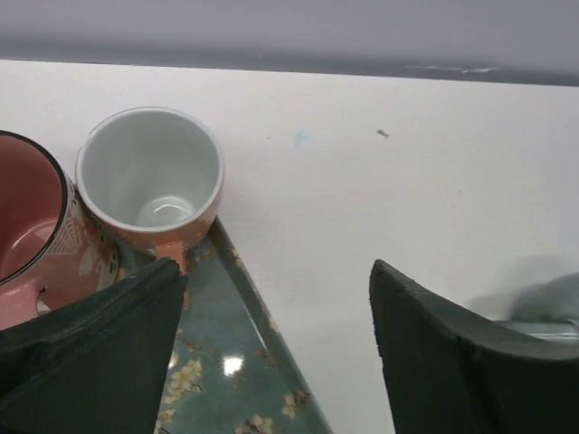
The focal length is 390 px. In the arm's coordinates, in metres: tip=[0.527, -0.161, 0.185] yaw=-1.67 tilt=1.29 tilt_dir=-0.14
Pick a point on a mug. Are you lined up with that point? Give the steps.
Mug: at (5, 250)
Going straight down, the gripper lands at: (246, 324)
Error right in the picture ≈ -0.173 m
Error up in the picture ≈ 0.042 m
Picture right, in the arm's axes = (cos(yaw), sin(yaw)) = (cos(-1.67), sin(-1.67)) = (-0.099, -0.995)
Picture up, in the arm's axes = (-sin(yaw), cos(yaw)) = (0.995, -0.099)
Move = error right × picture right + error up × picture up = -0.173 × (-0.099, -0.995) + 0.042 × (0.995, -0.099) = (0.059, 0.168) m
Target = tip + move = (0.527, -0.161) + (0.059, 0.168) = (0.586, 0.007) m
Distance to move = √(0.059² + 0.168²) = 0.178 m
Lined up (within 0.02 m)? 0.178 ≥ 0.02, so no
